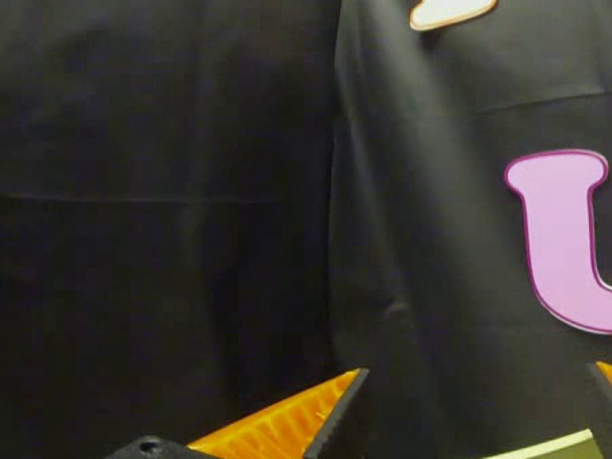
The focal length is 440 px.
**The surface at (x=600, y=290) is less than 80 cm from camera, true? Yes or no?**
yes

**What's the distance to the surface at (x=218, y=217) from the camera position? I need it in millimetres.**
556

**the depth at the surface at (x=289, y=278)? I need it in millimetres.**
649

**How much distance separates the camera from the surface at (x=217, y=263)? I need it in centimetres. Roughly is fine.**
55

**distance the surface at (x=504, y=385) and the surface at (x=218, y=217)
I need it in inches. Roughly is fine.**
19

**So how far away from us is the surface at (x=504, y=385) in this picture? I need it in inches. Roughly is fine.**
22

